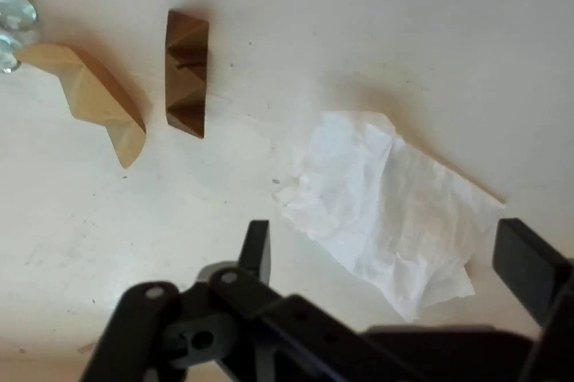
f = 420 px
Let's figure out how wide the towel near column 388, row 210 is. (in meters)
0.100 meters
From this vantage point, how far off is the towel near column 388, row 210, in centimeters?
28.0 centimeters
